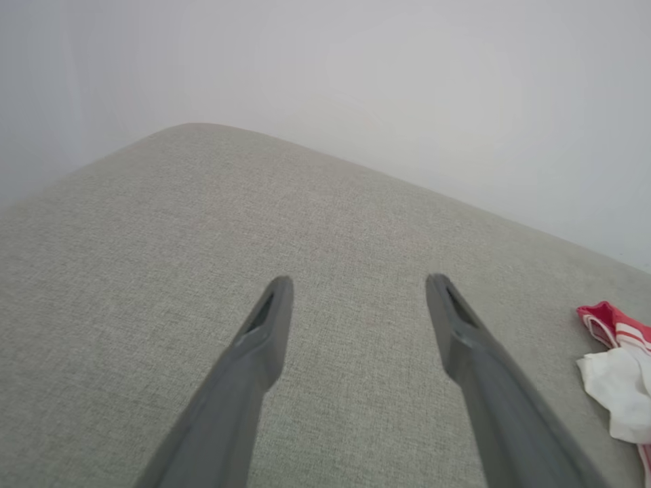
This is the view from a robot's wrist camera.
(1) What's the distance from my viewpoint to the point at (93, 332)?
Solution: 21.0 centimeters
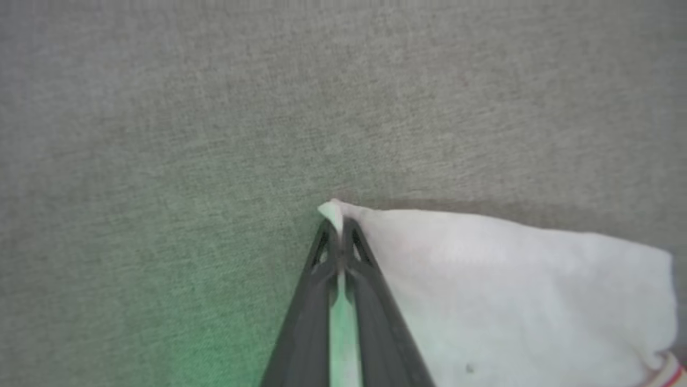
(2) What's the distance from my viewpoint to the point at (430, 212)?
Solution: 9.1 centimeters
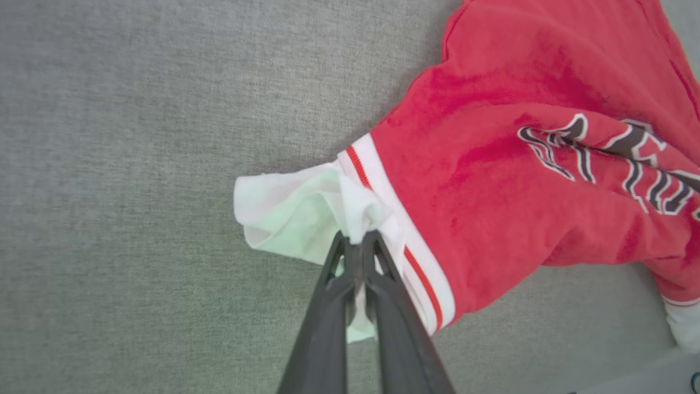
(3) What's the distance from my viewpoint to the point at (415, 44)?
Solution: 15.0 centimeters
